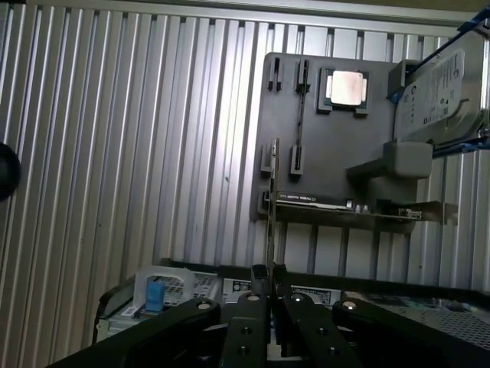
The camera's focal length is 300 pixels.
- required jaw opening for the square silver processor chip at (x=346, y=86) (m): 0.05
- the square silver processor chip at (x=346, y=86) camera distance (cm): 37
